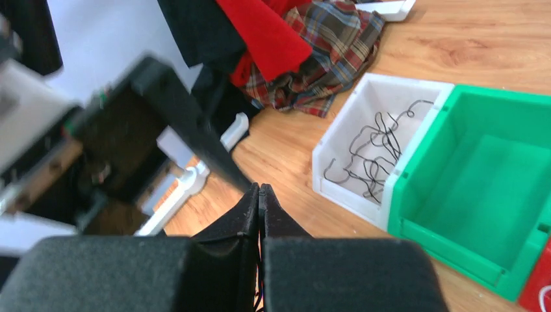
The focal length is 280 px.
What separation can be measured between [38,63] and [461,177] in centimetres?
41.3

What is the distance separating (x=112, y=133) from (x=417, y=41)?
503 mm

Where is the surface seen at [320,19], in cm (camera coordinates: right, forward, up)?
(8.5, 49.1, 23.8)

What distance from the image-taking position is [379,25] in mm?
506

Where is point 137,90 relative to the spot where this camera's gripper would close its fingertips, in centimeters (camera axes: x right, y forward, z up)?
(-6.7, 0.0, 5.4)

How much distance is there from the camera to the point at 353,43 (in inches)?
19.31

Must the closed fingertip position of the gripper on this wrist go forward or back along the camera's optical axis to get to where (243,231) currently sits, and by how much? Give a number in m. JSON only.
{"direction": "back", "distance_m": 0.066}

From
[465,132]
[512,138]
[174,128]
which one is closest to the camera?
[174,128]

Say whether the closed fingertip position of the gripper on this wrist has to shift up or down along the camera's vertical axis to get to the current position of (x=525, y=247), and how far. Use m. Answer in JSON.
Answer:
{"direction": "down", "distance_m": 0.054}

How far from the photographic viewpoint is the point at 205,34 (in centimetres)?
36.3

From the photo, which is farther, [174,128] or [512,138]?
[512,138]

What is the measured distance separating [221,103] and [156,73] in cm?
42.5

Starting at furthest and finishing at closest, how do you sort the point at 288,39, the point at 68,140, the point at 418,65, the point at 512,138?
1. the point at 418,65
2. the point at 288,39
3. the point at 512,138
4. the point at 68,140

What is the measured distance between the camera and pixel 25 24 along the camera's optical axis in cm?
15.5

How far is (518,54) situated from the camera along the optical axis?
370 mm

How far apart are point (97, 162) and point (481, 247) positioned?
1.172 ft

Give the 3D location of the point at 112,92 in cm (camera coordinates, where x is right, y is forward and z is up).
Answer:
(-8.3, 14.4, 3.2)

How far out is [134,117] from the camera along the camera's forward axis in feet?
0.52

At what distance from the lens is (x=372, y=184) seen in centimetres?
39.2

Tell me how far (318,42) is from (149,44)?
0.36 m

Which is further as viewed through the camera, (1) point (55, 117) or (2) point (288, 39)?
(2) point (288, 39)

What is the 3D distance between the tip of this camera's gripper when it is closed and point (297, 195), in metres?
0.32

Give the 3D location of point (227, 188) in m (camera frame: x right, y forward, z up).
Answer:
(-0.092, 0.565, -0.069)

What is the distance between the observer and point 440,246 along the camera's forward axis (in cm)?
27.7

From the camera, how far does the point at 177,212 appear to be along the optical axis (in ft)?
2.03

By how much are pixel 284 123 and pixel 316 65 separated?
0.13 metres

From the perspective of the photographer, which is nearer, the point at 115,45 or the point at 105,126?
the point at 105,126
